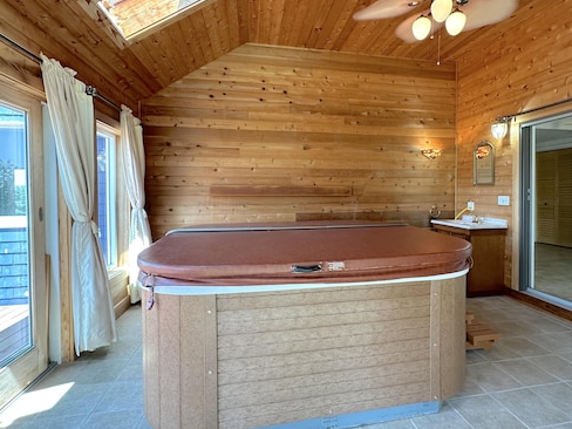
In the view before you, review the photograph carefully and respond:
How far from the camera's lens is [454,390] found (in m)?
1.69

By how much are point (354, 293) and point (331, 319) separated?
0.17m

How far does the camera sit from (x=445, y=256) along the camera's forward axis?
155 centimetres

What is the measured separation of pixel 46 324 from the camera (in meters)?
2.42

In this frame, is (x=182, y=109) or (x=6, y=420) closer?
(x=6, y=420)

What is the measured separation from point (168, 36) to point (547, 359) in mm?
4177

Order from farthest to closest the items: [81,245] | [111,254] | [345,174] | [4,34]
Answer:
[345,174] > [111,254] > [81,245] > [4,34]

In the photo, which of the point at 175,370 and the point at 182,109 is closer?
the point at 175,370

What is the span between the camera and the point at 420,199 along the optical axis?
440 cm

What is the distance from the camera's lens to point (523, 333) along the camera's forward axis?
262 cm

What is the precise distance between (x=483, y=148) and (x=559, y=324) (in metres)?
2.17

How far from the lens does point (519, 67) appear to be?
3.21 m

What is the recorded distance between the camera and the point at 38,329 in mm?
2343

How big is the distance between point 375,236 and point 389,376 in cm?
90

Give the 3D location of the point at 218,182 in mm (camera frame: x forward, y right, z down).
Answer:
(4072, -853, -432)

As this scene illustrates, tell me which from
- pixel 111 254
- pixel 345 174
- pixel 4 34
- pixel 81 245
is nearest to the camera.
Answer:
pixel 4 34

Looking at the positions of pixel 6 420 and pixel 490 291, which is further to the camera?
pixel 490 291

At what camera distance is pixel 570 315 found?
2.80m

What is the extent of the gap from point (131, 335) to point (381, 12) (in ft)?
11.3

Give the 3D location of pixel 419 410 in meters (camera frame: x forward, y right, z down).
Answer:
(1.75, 0.76, 1.11)

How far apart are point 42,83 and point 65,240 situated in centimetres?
112

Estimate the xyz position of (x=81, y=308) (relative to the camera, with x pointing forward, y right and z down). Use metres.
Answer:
(2.48, -1.51, 0.69)

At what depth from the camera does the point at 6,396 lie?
2.02 m
